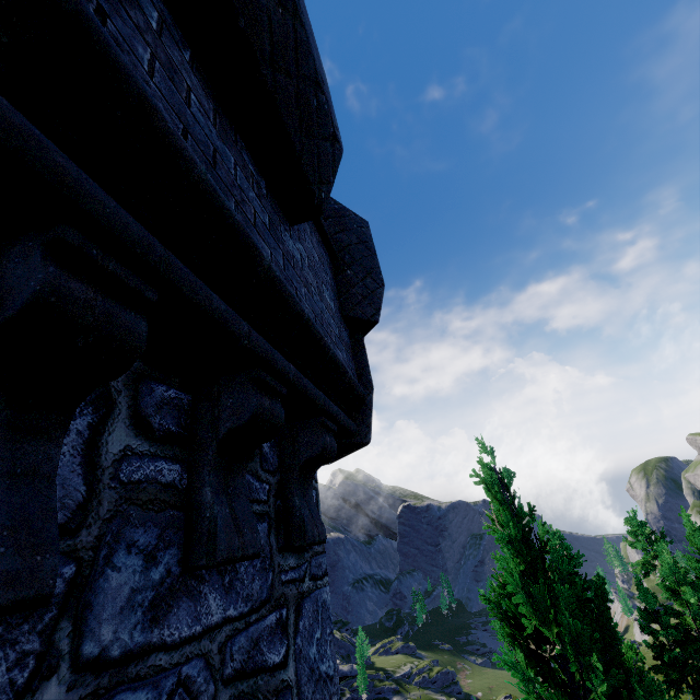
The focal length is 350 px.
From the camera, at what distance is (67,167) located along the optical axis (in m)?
0.86

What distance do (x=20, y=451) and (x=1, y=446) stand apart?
0.14 ft

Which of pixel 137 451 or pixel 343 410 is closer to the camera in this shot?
pixel 137 451

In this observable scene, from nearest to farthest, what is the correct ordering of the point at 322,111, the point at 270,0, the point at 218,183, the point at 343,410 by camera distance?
the point at 218,183 < the point at 270,0 < the point at 322,111 < the point at 343,410

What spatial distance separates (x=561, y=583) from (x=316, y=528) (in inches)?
200

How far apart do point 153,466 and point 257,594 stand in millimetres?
1014

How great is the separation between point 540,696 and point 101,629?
6.56 metres

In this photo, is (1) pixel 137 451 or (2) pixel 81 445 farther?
(1) pixel 137 451

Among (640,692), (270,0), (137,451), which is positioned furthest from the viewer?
(640,692)

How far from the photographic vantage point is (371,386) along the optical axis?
390 centimetres

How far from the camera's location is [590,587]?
542cm

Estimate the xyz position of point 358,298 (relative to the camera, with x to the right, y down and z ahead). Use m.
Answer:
(0.10, -0.61, 4.12)

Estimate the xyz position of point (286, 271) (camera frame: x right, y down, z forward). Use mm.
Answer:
(-408, -499, 2232)

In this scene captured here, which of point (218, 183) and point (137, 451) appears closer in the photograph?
point (137, 451)

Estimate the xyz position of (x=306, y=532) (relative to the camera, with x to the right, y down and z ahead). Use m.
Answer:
(-0.29, 1.21, 2.32)

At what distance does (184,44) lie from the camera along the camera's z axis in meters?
1.58

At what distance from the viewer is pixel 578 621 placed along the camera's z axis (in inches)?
194

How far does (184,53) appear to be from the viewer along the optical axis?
1.56 m

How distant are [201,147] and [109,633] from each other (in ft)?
5.90

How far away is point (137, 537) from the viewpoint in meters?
1.27

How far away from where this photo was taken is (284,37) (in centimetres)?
192

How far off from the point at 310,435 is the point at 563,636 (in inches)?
210
